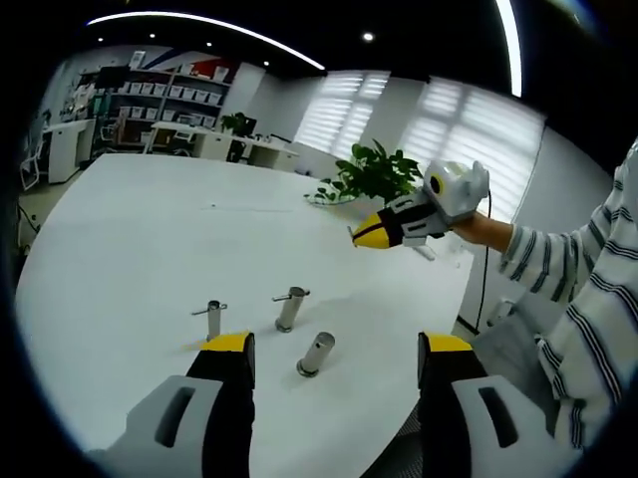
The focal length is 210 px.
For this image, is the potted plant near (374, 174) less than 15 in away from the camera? no
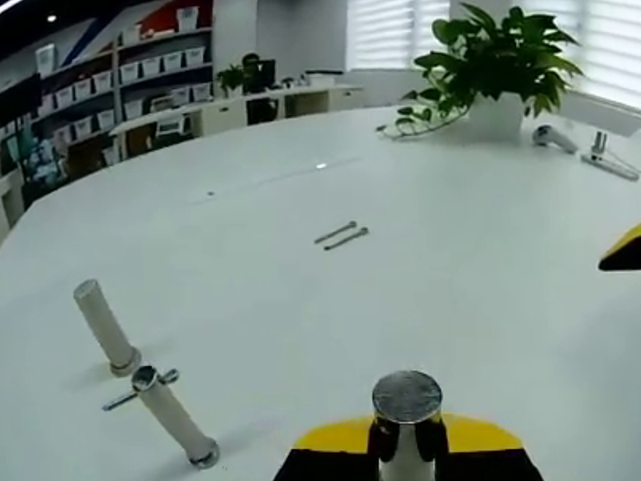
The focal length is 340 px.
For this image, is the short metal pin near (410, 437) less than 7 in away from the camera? yes
